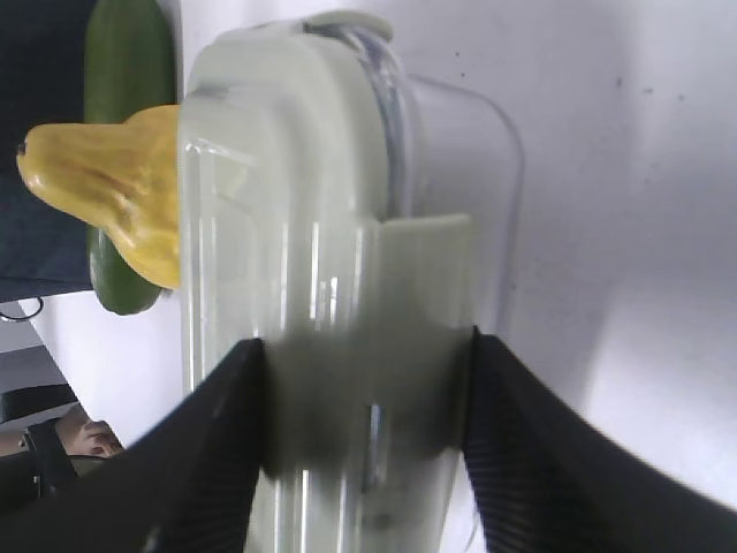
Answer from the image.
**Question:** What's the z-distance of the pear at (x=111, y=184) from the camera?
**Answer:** About 19.5 centimeters

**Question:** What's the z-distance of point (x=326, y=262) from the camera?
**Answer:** About 10.2 centimeters

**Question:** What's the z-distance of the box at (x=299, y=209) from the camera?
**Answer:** About 10.5 centimeters

